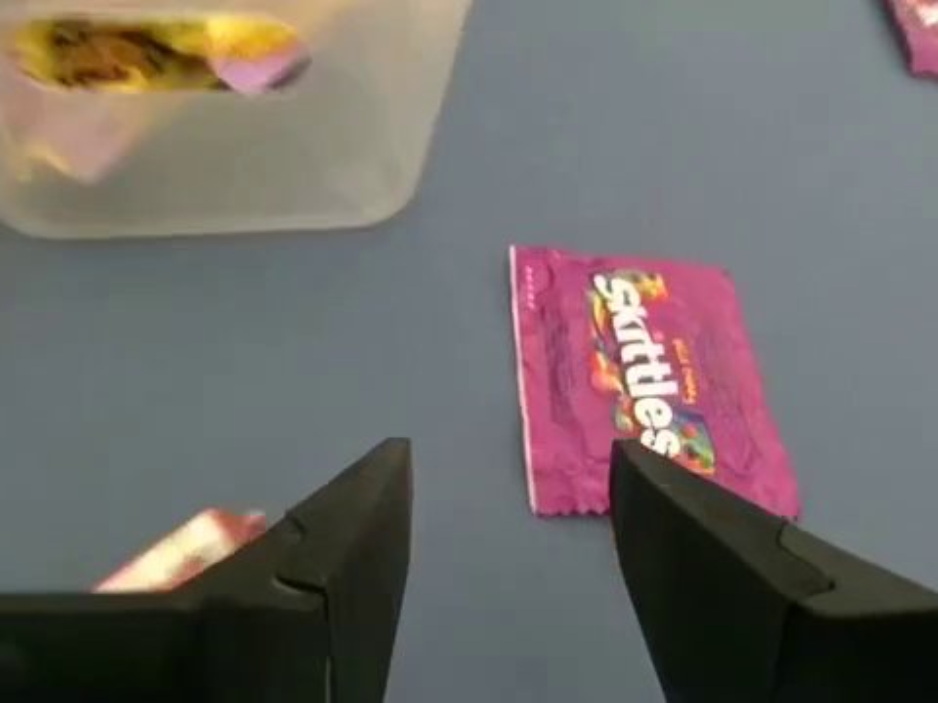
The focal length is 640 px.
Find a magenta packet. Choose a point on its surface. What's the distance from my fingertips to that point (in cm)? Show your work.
Where the fingertips would meet: pixel (518, 462), depth: about 10.9 cm
Magenta packet: pixel (638, 364), depth: about 17.9 cm
Ahead = object depth - fingertip depth = 17.9 - 10.9 = 7.0 cm
Right of the fingertips: about 4.1 cm
Down from the fingertips: about -1.6 cm
Straight-line distance = sqrt(ahead^2 + right^2 + down^2) = sqrt(7.0^2 + 4.1^2 + (-1.6)^2) = 8.3 cm
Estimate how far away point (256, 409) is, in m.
0.159
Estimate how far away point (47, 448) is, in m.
0.146
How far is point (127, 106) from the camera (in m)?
0.144
